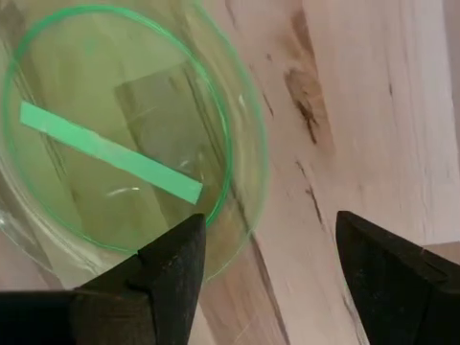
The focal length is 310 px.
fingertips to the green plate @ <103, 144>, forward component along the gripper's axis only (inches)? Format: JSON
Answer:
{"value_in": 2.1}
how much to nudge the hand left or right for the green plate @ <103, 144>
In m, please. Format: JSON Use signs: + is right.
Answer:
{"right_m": -0.079}
